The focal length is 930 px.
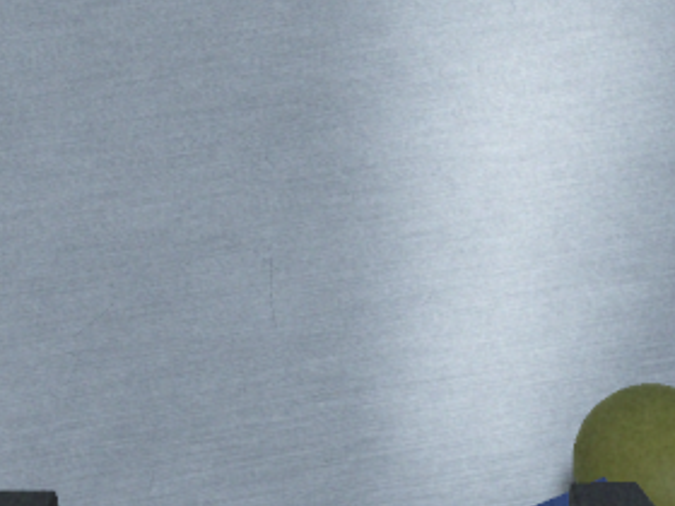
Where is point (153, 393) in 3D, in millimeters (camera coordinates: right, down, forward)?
(-54, 41, 272)

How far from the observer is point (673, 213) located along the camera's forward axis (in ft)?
0.937

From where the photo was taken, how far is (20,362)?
282 mm

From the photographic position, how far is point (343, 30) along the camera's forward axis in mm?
338

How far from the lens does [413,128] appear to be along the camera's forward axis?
31.2 centimetres

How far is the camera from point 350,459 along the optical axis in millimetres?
255

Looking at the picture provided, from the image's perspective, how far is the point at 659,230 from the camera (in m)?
0.283

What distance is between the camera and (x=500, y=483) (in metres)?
0.247

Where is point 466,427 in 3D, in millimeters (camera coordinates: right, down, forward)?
(36, 49, 256)

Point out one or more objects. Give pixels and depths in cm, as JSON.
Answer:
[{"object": "ball", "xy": [661, 451], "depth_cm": 20.7}]

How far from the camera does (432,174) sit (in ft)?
0.991
